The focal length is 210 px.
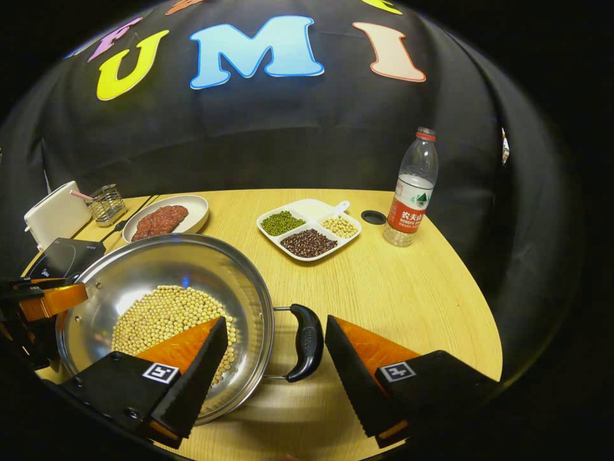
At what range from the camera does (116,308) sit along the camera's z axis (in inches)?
6.44

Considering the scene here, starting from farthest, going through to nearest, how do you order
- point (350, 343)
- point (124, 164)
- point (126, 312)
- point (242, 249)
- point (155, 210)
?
1. point (124, 164)
2. point (155, 210)
3. point (242, 249)
4. point (126, 312)
5. point (350, 343)

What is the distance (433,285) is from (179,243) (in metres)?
0.371

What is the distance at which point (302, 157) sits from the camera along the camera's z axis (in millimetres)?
514

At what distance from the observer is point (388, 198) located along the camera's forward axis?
521mm

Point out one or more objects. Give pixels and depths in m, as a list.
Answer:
- desk (409, 301): 0.245 m

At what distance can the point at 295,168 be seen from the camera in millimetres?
530

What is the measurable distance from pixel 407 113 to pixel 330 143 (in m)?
0.255

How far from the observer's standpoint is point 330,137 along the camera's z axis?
19.04 inches

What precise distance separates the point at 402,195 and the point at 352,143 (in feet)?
0.899

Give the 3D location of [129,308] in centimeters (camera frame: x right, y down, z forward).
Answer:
(-23.2, 11.9, 17.7)

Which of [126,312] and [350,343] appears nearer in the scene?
[350,343]

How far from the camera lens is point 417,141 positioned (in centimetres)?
25.7

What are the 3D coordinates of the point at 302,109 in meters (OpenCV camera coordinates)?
(0.002, -0.346, 0.434)

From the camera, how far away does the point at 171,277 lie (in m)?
0.226

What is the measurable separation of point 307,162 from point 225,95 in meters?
0.306

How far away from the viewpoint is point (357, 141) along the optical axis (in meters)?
0.489

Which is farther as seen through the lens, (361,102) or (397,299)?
(361,102)
